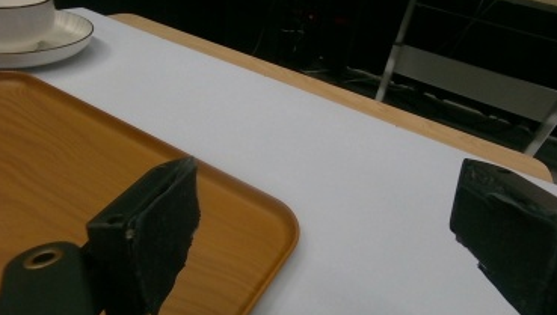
What is the distance between the camera and the bowl at (x=11, y=15)?
(1) 12 cm
(2) 39 cm
(3) 21 cm
(4) 6 cm
2
I need to know if the spot at (x=255, y=92) is closer than 65 cm to the camera.
(1) Yes
(2) No
1
Compute the depth difference, the spot at (x=396, y=65) minus the spot at (x=304, y=244).
(1) 62 cm
(2) 137 cm
(3) 92 cm
2
The spot at (x=456, y=17) is how far from the bowl at (x=11, y=15)?
(1) 130 cm
(2) 186 cm
2
which of the spot at (x=497, y=276) and the spot at (x=456, y=17) does the camera see from farther away
(1) the spot at (x=456, y=17)
(2) the spot at (x=497, y=276)
1
Please estimate how far the spot at (x=255, y=92) lies from the spot at (x=497, y=276).
(1) 70 cm
(2) 39 cm
2
Let me check the distance from the spot at (x=524, y=166) to the spot at (x=396, y=65).
(1) 131 cm
(2) 548 cm
(3) 268 cm
(4) 64 cm
1
what depth is the spot at (x=524, y=166) at
(1) 24 cm
(2) 42 cm
2
